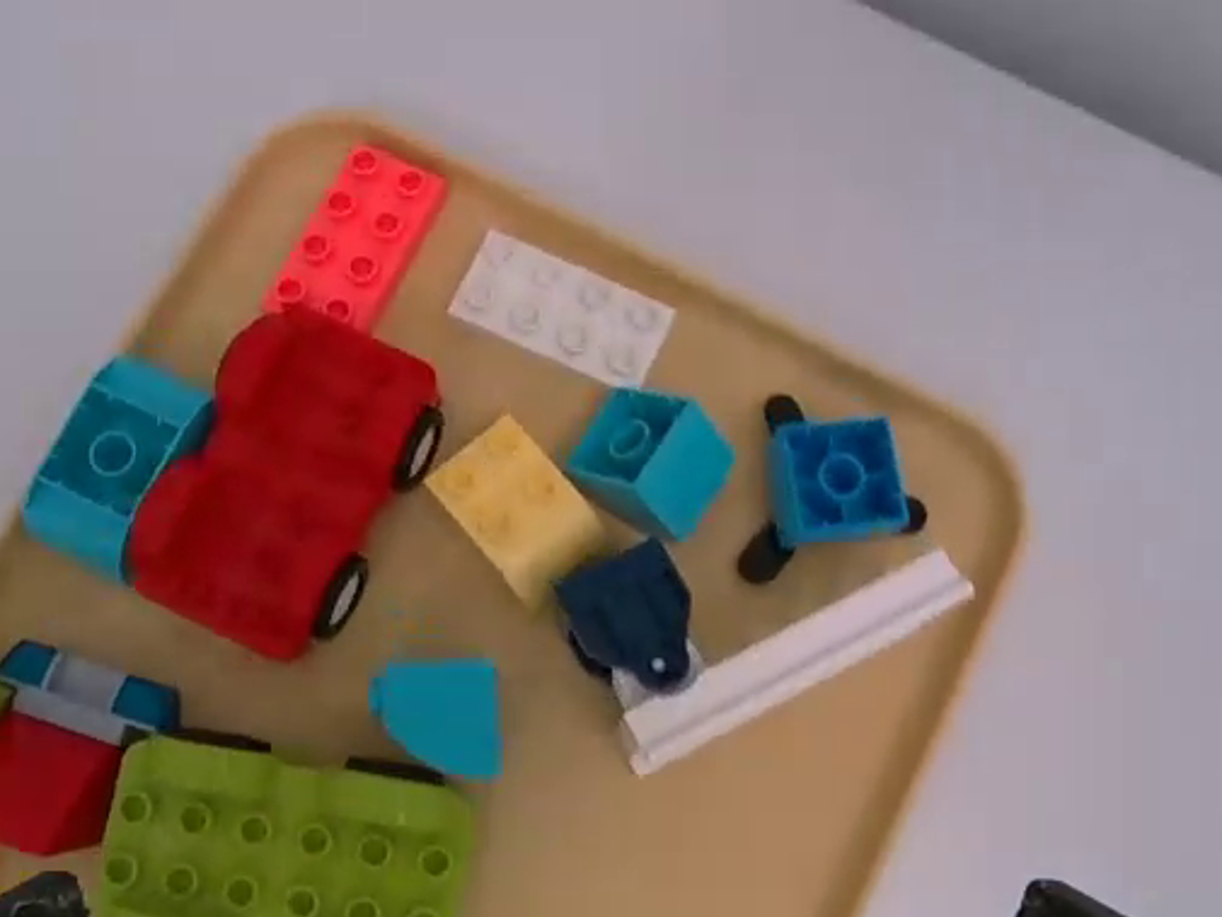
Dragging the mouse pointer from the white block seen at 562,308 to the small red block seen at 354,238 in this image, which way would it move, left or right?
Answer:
left
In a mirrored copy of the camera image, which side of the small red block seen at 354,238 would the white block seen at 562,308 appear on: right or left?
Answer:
left
